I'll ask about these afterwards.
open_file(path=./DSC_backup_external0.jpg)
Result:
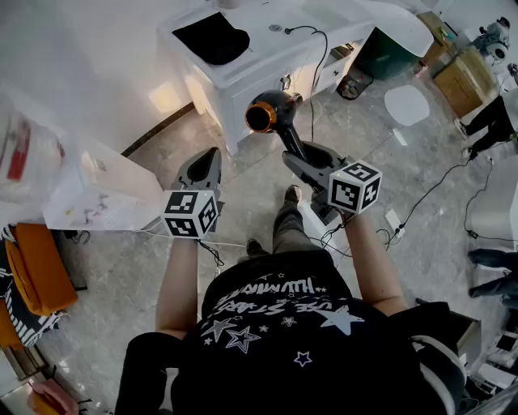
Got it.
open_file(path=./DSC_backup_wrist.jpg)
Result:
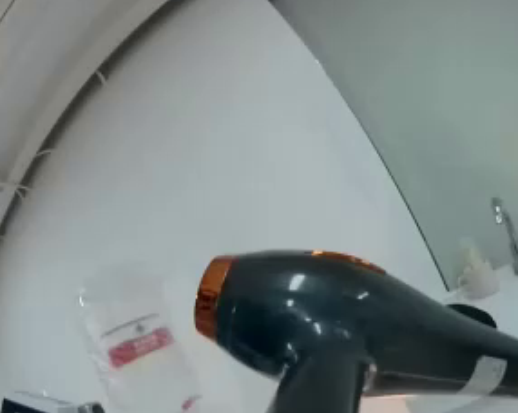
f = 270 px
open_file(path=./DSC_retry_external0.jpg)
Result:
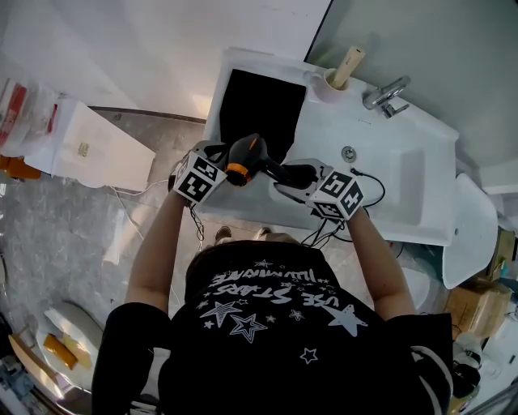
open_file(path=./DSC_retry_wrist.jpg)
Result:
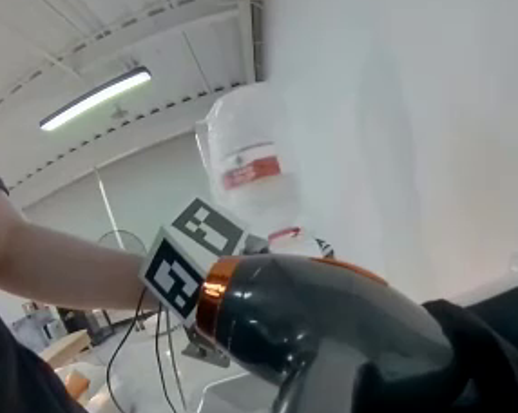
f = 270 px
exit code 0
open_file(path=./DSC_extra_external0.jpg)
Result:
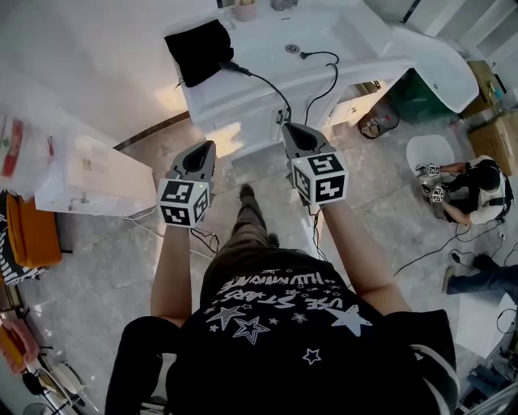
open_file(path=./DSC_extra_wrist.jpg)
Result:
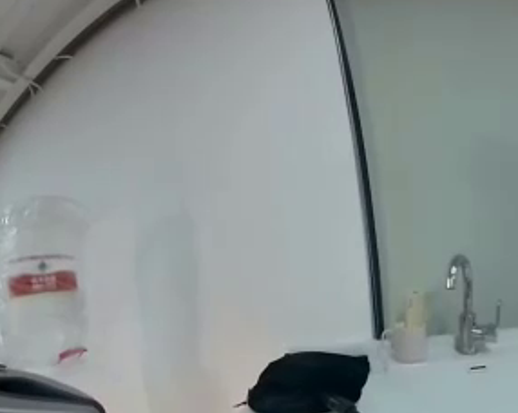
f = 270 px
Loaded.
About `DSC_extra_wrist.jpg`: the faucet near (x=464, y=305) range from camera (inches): 20.7
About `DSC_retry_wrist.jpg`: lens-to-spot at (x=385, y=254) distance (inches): 34.4
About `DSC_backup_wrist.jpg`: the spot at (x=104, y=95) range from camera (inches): 64.6
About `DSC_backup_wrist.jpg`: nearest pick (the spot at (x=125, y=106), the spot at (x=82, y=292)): spot at (x=82, y=292)
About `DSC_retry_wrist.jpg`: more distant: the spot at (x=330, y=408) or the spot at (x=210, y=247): spot at (x=210, y=247)
